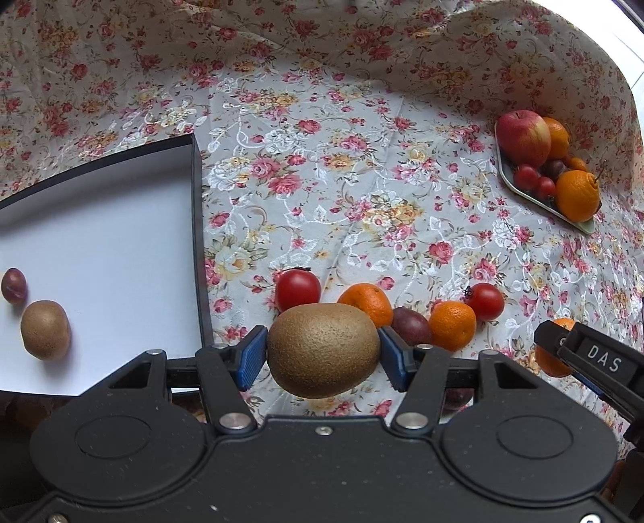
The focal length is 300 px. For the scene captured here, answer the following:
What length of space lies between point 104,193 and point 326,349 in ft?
0.906

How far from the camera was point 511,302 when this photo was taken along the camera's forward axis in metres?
0.244

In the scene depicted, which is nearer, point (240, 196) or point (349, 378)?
point (349, 378)

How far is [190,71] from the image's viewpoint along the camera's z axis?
32.1 centimetres

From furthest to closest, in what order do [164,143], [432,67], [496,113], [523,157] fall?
[496,113], [432,67], [523,157], [164,143]

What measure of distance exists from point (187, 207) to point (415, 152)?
0.238 m

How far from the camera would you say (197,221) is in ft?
0.688

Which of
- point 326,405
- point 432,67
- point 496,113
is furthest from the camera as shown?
point 496,113

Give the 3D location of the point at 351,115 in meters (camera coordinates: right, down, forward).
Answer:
(0.030, -0.169, 0.316)

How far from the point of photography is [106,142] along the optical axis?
0.908 ft

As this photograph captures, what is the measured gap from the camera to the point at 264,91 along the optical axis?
1.059 ft

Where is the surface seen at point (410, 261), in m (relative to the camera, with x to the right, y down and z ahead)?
(0.072, -0.001, 0.249)

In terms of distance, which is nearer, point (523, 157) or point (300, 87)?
point (523, 157)

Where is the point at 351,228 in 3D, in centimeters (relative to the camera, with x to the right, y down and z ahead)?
(2.2, -2.8, 25.4)

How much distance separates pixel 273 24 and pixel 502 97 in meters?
0.329

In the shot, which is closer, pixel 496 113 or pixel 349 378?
pixel 349 378

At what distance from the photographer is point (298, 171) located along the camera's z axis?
0.275m

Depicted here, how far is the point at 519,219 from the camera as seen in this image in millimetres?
286

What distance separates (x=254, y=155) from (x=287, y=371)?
22.9 centimetres

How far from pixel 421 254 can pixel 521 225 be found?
0.470 feet

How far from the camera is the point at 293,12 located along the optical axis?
286mm

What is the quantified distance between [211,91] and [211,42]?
8.0 cm

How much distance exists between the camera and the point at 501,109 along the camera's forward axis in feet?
1.102
